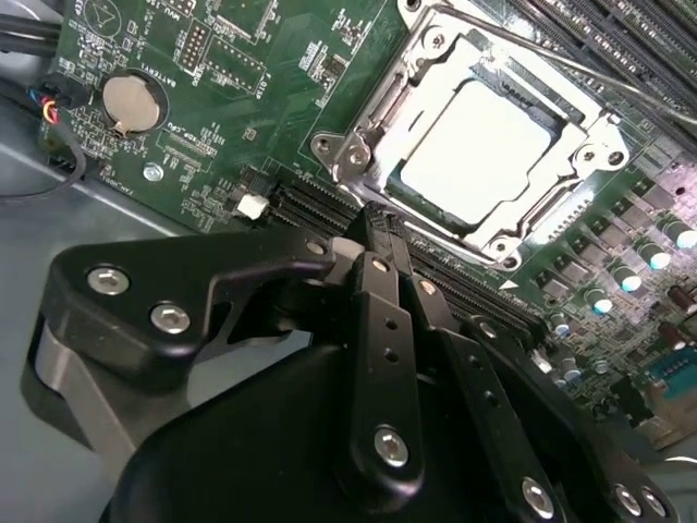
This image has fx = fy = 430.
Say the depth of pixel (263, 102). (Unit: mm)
156
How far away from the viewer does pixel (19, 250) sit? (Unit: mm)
138
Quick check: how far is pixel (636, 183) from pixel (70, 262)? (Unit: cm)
18.6
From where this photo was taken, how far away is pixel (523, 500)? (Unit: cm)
6.3
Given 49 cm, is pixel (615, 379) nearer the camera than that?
Yes
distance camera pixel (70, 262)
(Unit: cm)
7.0
